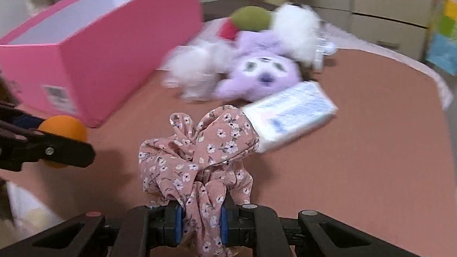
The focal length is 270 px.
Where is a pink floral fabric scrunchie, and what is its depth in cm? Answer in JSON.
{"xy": [193, 166], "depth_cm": 12.6}
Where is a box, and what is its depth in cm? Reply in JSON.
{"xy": [79, 57], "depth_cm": 24.8}
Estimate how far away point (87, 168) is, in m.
0.250
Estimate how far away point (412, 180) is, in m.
0.188
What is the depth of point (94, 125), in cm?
29.3
